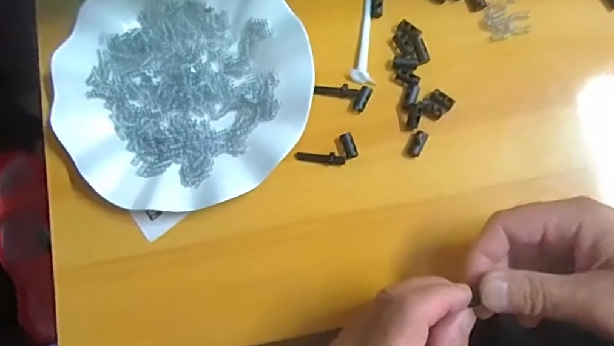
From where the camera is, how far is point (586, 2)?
0.365m

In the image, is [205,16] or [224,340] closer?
[224,340]

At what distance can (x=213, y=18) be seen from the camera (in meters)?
0.370

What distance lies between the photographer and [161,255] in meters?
0.352

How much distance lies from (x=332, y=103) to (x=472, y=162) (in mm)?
110

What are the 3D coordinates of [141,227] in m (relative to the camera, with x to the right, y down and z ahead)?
(-0.118, 0.039, 0.355)

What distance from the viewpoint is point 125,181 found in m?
0.344

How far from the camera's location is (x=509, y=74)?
357 mm

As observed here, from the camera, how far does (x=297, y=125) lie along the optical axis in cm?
34.4

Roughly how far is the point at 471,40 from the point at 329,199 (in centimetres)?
16.1

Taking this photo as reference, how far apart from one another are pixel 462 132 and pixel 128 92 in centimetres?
24.8

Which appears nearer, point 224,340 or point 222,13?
point 224,340

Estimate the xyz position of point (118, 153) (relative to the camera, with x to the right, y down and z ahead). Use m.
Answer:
(-0.135, -0.014, 0.353)

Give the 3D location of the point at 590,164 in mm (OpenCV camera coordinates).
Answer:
(196, -6, 332)

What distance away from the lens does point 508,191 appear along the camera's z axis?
331 mm

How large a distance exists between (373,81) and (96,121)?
20.5cm

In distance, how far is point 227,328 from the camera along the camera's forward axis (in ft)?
1.097

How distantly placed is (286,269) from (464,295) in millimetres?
131

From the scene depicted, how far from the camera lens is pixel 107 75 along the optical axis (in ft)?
1.197

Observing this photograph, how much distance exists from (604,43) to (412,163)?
17.4cm
